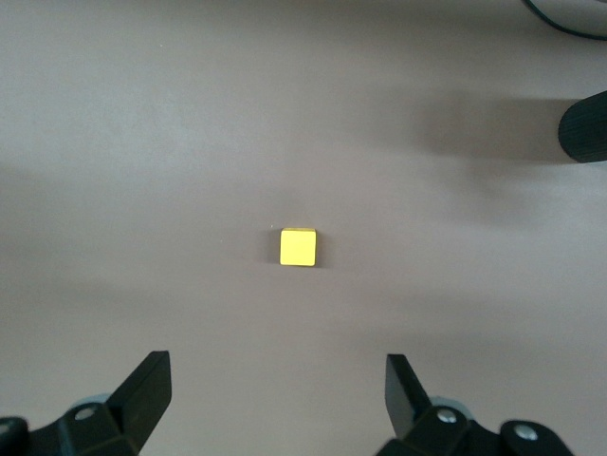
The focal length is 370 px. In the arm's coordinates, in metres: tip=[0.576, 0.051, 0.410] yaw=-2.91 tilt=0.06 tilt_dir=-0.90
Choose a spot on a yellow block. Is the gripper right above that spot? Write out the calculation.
Yellow block: pixel (298, 241)
Going straight down, the gripper lands at: (303, 256)
Offset right in the picture ≈ -0.007 m
Offset up in the picture ≈ 0.020 m
Picture right, in the arm's axes = (cos(yaw), sin(yaw)) = (cos(-2.91), sin(-2.91)) = (-0.973, -0.230)
Picture up, in the arm's axes = (-sin(yaw), cos(yaw)) = (0.230, -0.973)
Move = offset right × picture right + offset up × picture up = -0.007 × (-0.973, -0.230) + 0.020 × (0.230, -0.973) = (0.011, -0.018) m
New position = tip + move = (0.576, 0.051) + (0.011, -0.018) = (0.587, 0.033) m
Distance to move = √(0.011² + (-0.018)²) = 0.021 m
Lined up (within 0.02 m)? 0.021 ≥ 0.02, so no
